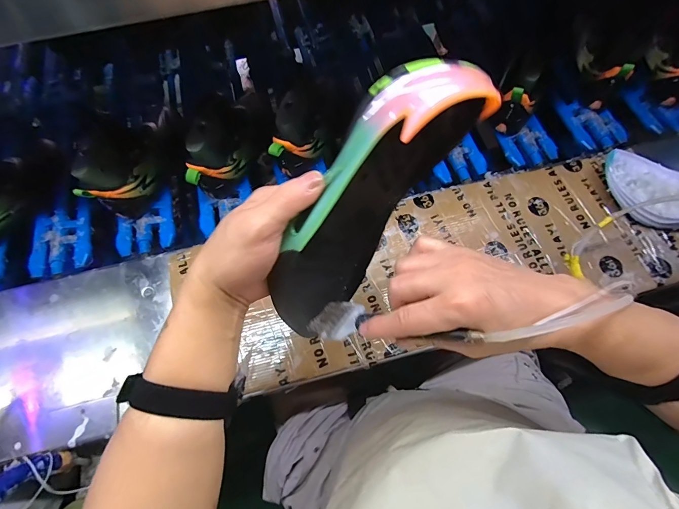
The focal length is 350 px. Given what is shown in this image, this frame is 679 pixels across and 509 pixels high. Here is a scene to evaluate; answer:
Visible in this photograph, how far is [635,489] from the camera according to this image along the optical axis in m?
0.208

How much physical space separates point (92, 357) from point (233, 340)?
0.329 meters

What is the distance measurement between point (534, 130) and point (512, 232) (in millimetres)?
260

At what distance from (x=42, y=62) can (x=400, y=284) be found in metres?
0.967

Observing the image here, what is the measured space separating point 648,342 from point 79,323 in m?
0.650

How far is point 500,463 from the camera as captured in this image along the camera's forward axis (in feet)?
0.818

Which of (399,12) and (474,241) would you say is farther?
(399,12)

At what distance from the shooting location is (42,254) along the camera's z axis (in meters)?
0.586

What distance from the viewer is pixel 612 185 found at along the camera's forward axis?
0.540m

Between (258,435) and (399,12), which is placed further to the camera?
(399,12)

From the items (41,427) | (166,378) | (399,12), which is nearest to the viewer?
(166,378)

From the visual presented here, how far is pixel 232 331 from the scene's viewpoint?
285 millimetres

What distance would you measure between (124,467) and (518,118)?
2.377 feet

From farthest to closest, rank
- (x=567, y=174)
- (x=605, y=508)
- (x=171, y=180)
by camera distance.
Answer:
1. (x=171, y=180)
2. (x=567, y=174)
3. (x=605, y=508)

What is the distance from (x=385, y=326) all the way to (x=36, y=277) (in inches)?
23.91

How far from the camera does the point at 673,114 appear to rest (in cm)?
69.0

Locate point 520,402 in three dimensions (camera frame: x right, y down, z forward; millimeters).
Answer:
(261, 213, 506)

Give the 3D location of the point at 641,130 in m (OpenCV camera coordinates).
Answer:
(0.595, -0.244, 0.693)

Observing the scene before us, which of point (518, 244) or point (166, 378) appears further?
point (518, 244)

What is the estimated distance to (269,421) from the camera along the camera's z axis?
24.53 inches

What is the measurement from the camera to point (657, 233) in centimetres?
54.8

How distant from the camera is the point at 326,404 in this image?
0.579 m

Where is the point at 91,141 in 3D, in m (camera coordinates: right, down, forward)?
(-0.364, -0.166, 0.517)
